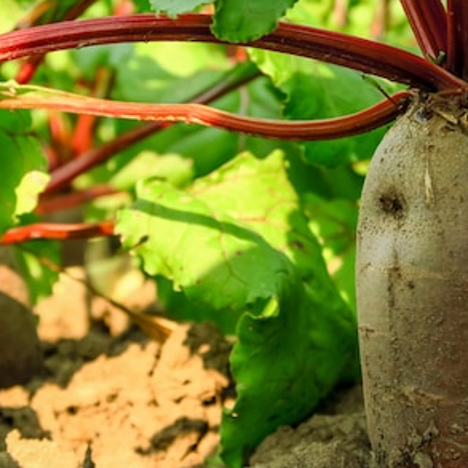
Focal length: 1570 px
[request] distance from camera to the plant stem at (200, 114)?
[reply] 19.0 inches
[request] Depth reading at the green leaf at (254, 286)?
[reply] 20.6 inches
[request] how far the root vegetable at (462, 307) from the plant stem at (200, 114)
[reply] 4.3 inches
